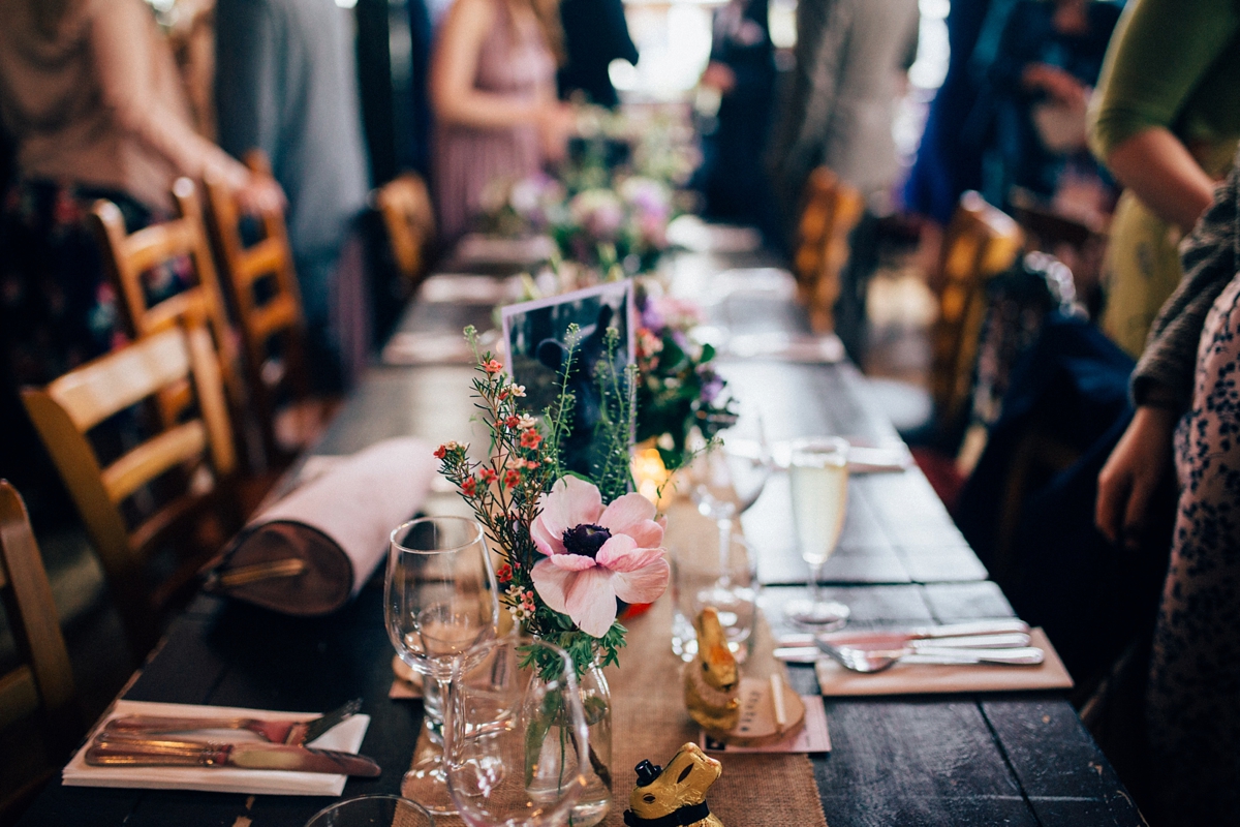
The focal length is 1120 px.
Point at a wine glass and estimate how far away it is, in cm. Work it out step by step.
Position in the image: (438, 621)
Endpoints: (428, 807), (442, 517)
Apparent size = sqrt((442 - 428)**2 + (807 - 517)**2) = 290 px
Actual size ~ 19.9 cm
Depth = focal length * actual size / apparent size = 1120 * 19.9 / 290 = 76.9 cm
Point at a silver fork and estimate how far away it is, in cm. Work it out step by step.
Position in the image: (253, 726)
Endpoints: (104, 728), (360, 708)
Apparent size = sqrt((360 - 104)**2 + (728 - 708)**2) = 257 px
Actual size ~ 18.8 cm
Depth = focal length * actual size / apparent size = 1120 * 18.8 / 257 = 81.9 cm
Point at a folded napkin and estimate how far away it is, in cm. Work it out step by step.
Position in the image: (219, 775)
Endpoints: (66, 765), (355, 753)
Apparent size = sqrt((355 - 66)**2 + (765 - 753)**2) = 289 px
Actual size ~ 20.2 cm
Depth = focal length * actual size / apparent size = 1120 * 20.2 / 289 = 78.3 cm
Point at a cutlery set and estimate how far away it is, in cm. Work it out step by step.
Position in the image: (227, 754)
Endpoints: (93, 741), (378, 766)
Apparent size = sqrt((378 - 93)**2 + (766 - 741)**2) = 286 px
Actual size ~ 20.5 cm
Depth = focal length * actual size / apparent size = 1120 * 20.5 / 286 = 80.3 cm
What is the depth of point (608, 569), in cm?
68.5
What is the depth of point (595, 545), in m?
0.686
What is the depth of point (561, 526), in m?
0.699
